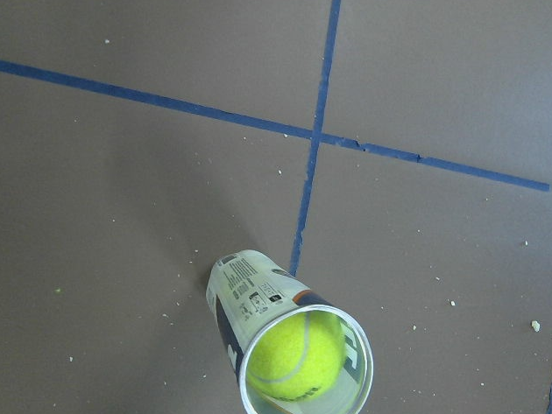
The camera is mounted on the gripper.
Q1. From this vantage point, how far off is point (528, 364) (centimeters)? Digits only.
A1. 53.1

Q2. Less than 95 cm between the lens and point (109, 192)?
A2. yes

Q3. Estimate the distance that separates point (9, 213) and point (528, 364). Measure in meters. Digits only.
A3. 0.629

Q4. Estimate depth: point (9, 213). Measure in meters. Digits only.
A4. 0.365

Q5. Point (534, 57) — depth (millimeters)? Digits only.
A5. 497

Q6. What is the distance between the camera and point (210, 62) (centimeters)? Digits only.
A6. 40.0

